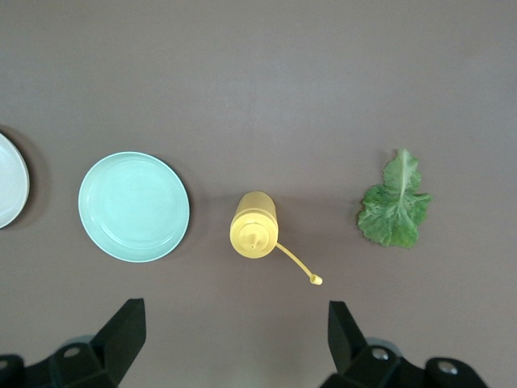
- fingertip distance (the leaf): 44.2 cm
